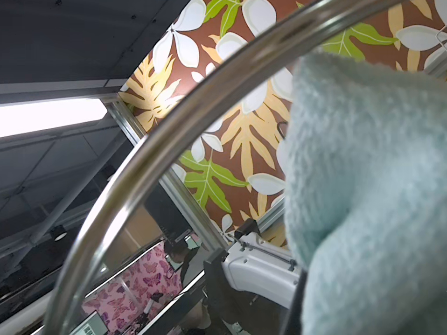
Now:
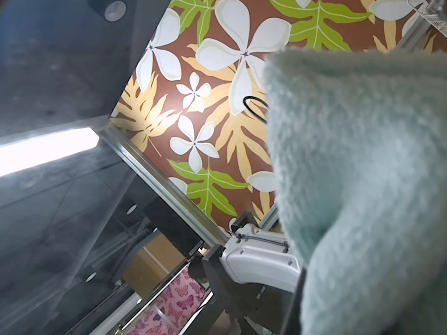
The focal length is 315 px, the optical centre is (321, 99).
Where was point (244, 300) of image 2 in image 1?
[237, 305]
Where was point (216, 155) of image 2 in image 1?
[220, 148]
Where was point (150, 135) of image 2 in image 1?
[156, 116]
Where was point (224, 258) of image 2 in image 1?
[226, 264]
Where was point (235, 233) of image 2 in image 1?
[239, 239]
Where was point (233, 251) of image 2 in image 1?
[236, 259]
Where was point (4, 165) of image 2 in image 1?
[12, 125]
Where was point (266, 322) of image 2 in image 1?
[257, 330]
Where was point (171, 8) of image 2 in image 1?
out of view
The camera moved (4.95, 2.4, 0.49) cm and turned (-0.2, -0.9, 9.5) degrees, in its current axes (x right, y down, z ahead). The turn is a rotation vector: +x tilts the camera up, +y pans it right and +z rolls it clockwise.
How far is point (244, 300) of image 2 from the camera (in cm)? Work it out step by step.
In image 1: (237, 305)
Lens distortion: small, but non-square pixels can throw off triangulation
Depth by eye ≈ 46.9 cm
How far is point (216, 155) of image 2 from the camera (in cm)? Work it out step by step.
In image 1: (220, 148)
Lens distortion: small
Without the rotation = (220, 148) rotated by (0.2, 0.9, -9.5) degrees = (235, 162)
Disparity in x = 235 - 216 = 19 px
Pixels from centre = 235 - 321 = -86 px
Depth = (focal length * move right - pixels from centre * move ahead) / disparity = (315 * 4.95 - (-86) * 0.49) / 19 = (1559.25 - (-42.14)) / 19 = 1601.39 / 19 = 84.3 cm
